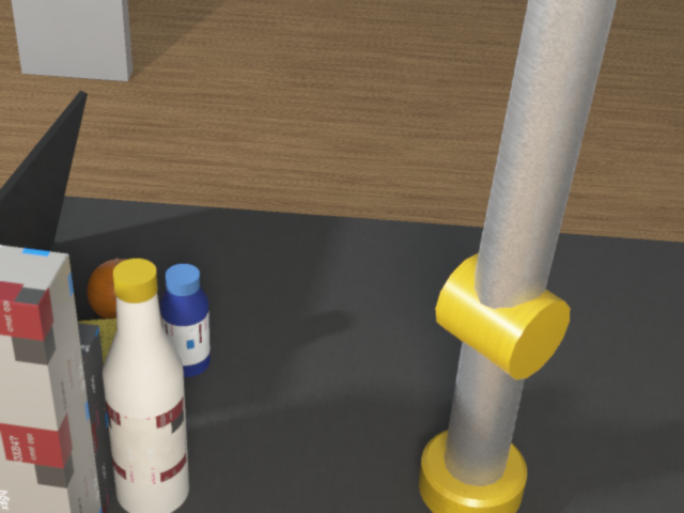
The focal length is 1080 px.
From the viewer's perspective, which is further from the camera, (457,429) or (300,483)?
(300,483)

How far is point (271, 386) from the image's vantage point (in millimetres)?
1001

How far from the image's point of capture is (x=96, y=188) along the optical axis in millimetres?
2495

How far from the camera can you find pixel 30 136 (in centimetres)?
266.1

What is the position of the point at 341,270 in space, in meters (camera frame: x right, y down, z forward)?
(-0.001, 0.015, 1.145)

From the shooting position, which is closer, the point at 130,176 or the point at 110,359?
the point at 110,359

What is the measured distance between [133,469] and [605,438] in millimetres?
421

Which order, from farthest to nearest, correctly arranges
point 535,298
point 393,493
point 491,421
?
point 393,493, point 491,421, point 535,298

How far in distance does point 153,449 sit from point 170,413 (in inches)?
1.39

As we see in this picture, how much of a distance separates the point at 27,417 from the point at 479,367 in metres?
0.324

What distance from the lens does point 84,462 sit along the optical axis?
0.768m

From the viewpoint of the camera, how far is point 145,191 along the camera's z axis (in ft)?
8.185

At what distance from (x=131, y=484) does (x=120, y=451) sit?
35 millimetres

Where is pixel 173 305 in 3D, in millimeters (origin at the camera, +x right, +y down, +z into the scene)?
(-150, 43, 959)

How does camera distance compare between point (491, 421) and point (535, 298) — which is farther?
point (491, 421)

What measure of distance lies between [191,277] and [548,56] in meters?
0.424

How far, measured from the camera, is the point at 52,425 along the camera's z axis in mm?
697

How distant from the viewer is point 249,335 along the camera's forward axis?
1056mm

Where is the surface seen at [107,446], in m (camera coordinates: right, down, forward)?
(-0.187, 0.151, 0.857)

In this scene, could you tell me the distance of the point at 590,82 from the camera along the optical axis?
2.181ft

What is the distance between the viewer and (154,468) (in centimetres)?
84.0

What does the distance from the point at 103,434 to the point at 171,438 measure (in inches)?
2.18

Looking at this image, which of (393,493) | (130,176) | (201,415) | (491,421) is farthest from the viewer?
(130,176)
